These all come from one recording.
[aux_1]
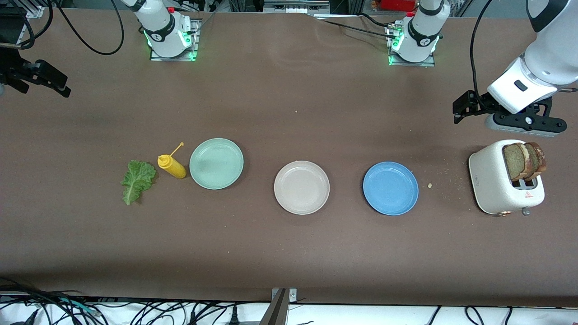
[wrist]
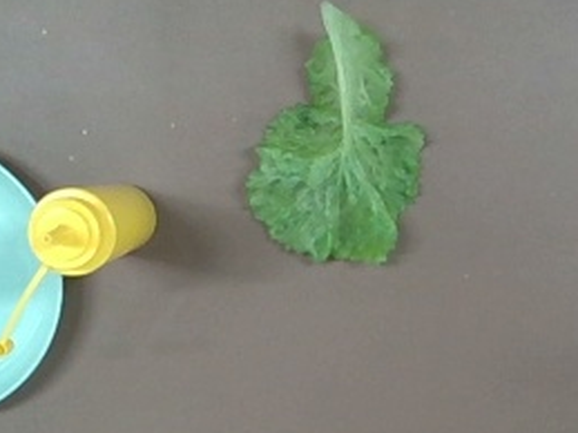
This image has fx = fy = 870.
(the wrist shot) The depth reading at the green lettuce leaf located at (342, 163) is 59.1 cm.
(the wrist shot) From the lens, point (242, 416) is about 62.3 cm away.
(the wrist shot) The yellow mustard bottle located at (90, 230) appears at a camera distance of 46.2 cm.
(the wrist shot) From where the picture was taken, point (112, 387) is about 62.5 cm away.
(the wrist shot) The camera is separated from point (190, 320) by 61.9 cm.
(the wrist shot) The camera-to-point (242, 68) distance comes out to 60.6 cm.
